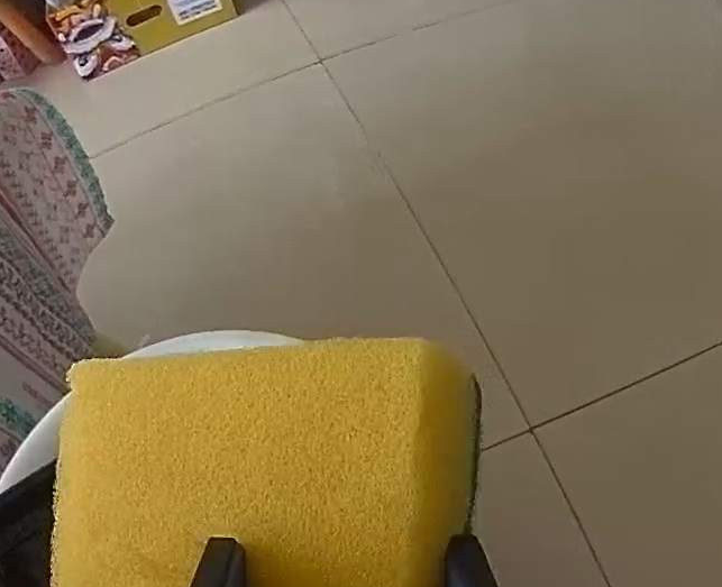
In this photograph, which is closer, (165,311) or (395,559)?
(395,559)

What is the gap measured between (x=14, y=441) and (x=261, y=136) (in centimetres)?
58.8

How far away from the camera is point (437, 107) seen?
31.56 inches

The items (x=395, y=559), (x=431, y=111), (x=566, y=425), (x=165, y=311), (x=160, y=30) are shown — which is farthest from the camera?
(x=160, y=30)

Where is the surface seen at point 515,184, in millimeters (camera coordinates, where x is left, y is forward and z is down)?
(-161, 704, -115)

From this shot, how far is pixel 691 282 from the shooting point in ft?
1.957

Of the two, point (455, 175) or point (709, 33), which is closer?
point (455, 175)

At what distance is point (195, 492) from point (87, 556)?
33mm

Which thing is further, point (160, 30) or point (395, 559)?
point (160, 30)

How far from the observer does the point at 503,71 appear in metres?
0.824

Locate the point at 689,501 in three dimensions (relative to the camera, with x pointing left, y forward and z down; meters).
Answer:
(-0.259, 0.479, 0.155)

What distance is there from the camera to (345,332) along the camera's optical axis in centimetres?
63.1

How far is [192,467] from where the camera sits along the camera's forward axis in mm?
122

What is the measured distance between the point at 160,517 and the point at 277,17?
3.292ft

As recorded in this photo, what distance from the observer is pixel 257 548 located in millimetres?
113

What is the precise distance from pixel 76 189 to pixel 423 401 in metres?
0.529

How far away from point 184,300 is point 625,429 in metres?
0.442

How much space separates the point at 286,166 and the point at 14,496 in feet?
1.999

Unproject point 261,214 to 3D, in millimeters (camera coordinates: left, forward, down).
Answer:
(108, 746, -87)

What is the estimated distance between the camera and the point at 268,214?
74.4cm

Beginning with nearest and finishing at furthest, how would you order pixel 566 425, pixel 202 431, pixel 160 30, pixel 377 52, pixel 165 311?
pixel 202 431, pixel 566 425, pixel 165 311, pixel 377 52, pixel 160 30

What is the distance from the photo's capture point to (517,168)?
71.8cm

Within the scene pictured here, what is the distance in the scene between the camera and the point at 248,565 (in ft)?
0.370
